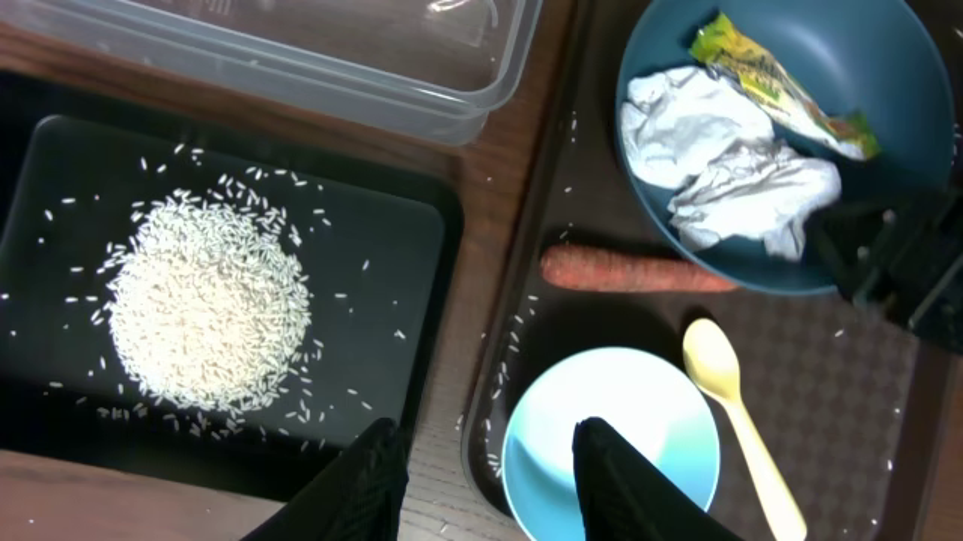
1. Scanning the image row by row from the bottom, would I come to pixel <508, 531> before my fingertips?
Yes.
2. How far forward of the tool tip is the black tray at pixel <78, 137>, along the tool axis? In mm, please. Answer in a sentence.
Ignoring sideways offset, the black tray at pixel <78, 137> is ahead of the fingertips along the approach axis by 221 millimeters.
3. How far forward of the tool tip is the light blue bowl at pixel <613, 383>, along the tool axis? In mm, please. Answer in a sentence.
Ignoring sideways offset, the light blue bowl at pixel <613, 383> is ahead of the fingertips along the approach axis by 161 millimeters.
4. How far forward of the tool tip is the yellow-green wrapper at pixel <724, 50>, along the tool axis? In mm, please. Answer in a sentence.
Ignoring sideways offset, the yellow-green wrapper at pixel <724, 50> is ahead of the fingertips along the approach axis by 254 millimeters.
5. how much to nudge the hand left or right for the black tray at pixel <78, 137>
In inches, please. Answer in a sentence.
The left-right offset of the black tray at pixel <78, 137> with respect to the end effector is 9.5 inches left.
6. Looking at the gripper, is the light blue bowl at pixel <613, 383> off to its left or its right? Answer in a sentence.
Compared with the jaws, the light blue bowl at pixel <613, 383> is off to the right.
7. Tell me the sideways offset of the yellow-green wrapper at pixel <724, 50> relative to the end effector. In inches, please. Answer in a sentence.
The lateral offset of the yellow-green wrapper at pixel <724, 50> from the gripper fingertips is 5.7 inches right.
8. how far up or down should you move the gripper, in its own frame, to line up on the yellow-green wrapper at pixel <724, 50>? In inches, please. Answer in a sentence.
The up/down offset of the yellow-green wrapper at pixel <724, 50> from the tool axis, in the tool frame, is 2.5 inches up.
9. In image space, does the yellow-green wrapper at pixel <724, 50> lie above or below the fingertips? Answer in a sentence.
The yellow-green wrapper at pixel <724, 50> appears above the fingertips in the photo.
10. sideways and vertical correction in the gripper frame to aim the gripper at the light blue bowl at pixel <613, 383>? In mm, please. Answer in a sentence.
The sideways and vertical offset from the gripper's axis to the light blue bowl at pixel <613, 383> is 76 millimeters right and 116 millimeters down.
